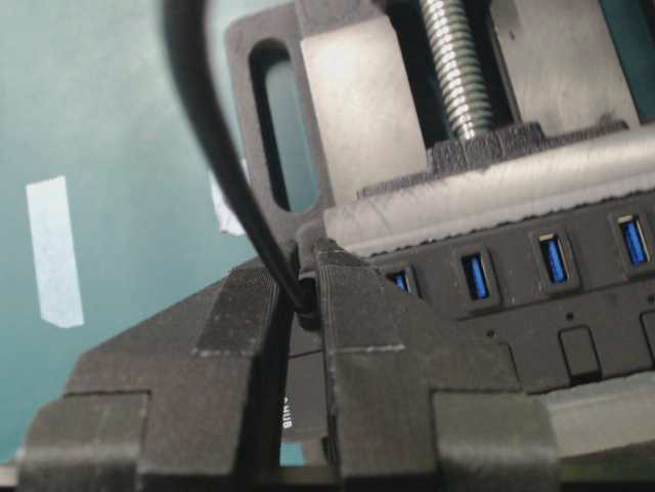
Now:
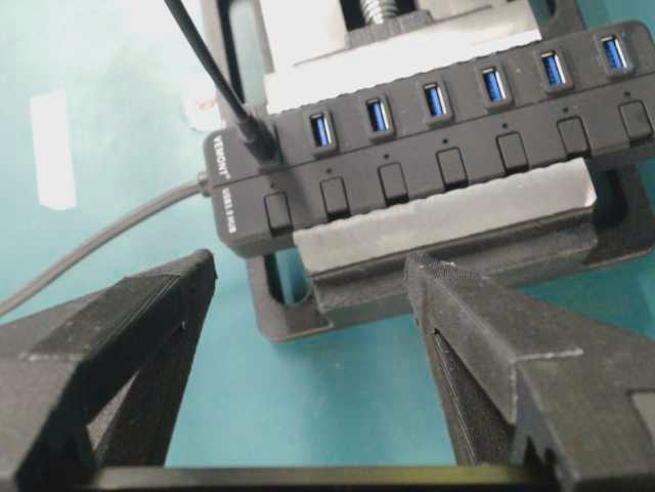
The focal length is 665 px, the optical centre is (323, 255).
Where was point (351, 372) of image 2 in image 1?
out of view
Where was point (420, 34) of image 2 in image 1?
[529, 160]
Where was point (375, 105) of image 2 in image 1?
[472, 260]
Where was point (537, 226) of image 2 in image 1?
out of view
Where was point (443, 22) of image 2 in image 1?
[560, 142]
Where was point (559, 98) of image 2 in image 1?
out of view
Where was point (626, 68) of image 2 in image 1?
out of view
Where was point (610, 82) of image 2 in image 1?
out of view
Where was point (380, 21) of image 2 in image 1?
[472, 132]
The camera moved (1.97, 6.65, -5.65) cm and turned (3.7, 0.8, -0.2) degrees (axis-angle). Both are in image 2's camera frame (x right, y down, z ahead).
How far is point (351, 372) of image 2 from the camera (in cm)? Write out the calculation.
In image 1: out of view, so can't triangulate
Estimated depth ≈ 27.0 cm
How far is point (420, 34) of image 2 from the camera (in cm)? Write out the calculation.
In image 1: (529, 160)
Lens distortion: small
Without the rotation = (529, 160) rotated by (-3.7, -0.8, 0.2) degrees = (518, 204)
Shift in y = 204 - 34 = 170 px
Pixels from centre = 204 - 255 = -51 px
Depth = (focal length · move down - pixels from centre · move ahead) / shift = (665 · 6.65 - (-51) · (-5.65)) / 170 = (4422.25 - 288.15) / 170 = 4134.1 / 170 = 24.3 cm
